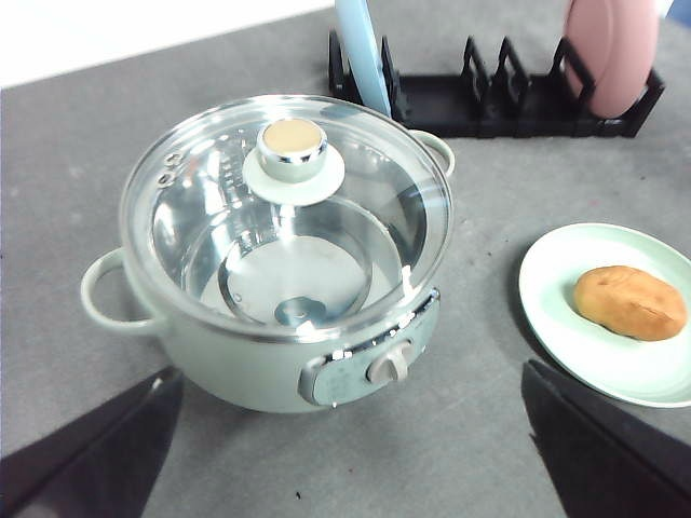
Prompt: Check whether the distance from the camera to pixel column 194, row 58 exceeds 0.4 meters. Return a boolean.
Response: True

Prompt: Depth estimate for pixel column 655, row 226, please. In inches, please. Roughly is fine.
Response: Approximately 23 inches.

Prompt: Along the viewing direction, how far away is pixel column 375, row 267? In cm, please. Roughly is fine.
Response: I'd estimate 46 centimeters.

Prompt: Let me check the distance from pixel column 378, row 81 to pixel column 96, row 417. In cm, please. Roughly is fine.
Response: Around 51 centimeters.

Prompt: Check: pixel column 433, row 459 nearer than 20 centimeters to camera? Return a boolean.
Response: False

